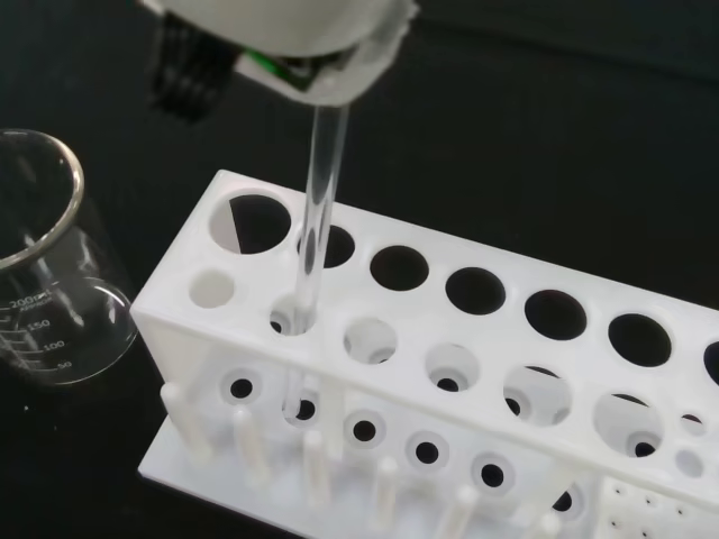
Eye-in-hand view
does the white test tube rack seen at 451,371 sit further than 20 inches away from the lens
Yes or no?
No

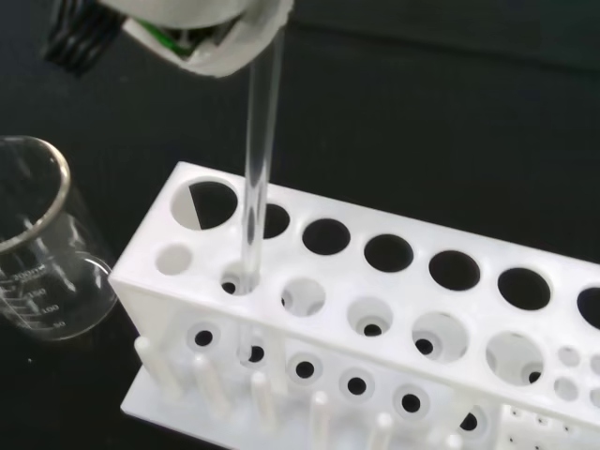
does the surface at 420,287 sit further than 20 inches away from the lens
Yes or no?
No

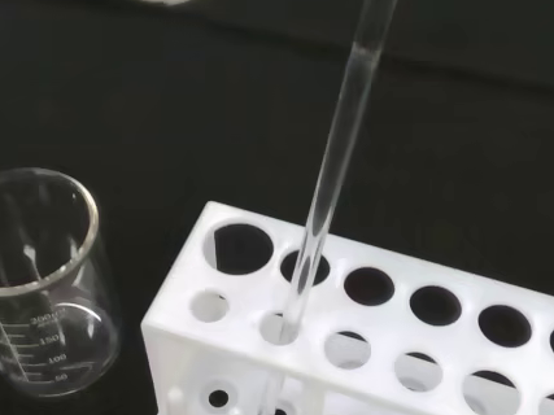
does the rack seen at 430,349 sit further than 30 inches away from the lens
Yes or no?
No

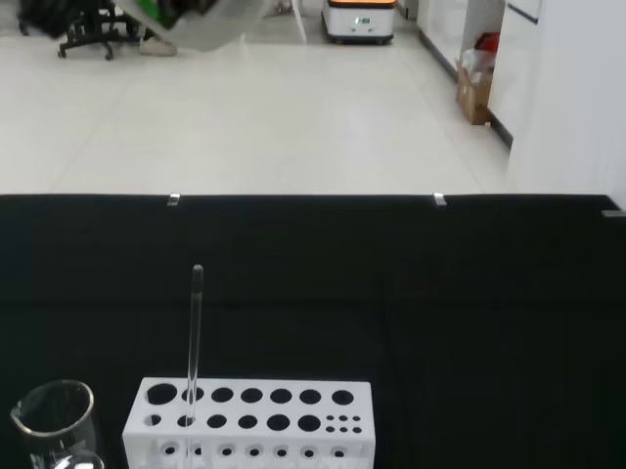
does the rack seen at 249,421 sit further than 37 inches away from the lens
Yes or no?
No

